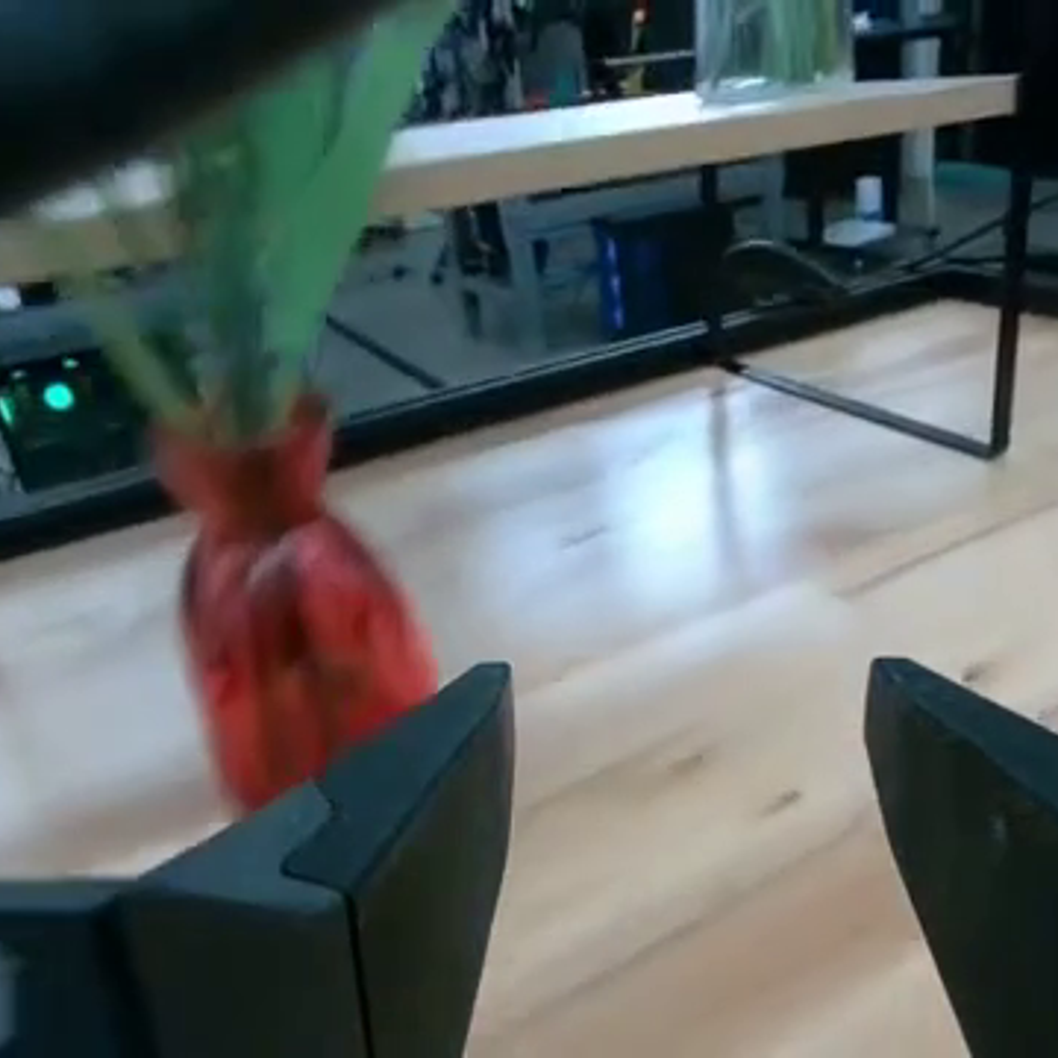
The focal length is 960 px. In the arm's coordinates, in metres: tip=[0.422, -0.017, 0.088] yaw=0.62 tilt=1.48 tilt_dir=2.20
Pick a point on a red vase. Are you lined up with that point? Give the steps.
Red vase: at (304, 636)
Spot straight below the gripper: below the picture
Offset right in the picture: about -0.074 m
Offset up in the picture: about 0.074 m
Picture right, in the arm's axes = (cos(yaw), sin(yaw)) = (cos(0.62), sin(0.62)) = (0.814, 0.581)
Picture up, in the arm's axes = (-sin(yaw), cos(yaw)) = (-0.581, 0.814)
Move = offset right * picture right + offset up * picture up = -0.074 * (0.814, 0.581) + 0.074 * (-0.581, 0.814) = (-0.103, 0.017) m
New position = tip + move = (0.422, -0.017) + (-0.103, 0.017) = (0.319, 0.000) m
Length of the move = sqrt((-0.103)^2 + 0.017^2) = 0.104 m
Lined up (within 0.02 m)? 0.104 >= 0.02, so no
